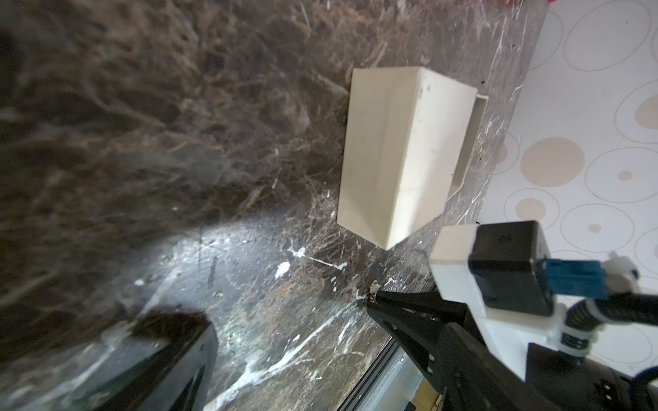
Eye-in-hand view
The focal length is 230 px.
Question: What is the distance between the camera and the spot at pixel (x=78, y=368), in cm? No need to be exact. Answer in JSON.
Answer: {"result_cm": 7}

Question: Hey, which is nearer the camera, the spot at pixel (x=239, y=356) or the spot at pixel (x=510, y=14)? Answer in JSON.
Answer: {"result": "spot at pixel (x=239, y=356)"}

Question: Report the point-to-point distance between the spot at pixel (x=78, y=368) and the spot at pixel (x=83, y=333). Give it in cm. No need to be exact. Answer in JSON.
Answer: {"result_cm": 1}

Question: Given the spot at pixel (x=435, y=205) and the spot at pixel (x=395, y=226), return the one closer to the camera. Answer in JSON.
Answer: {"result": "spot at pixel (x=395, y=226)"}

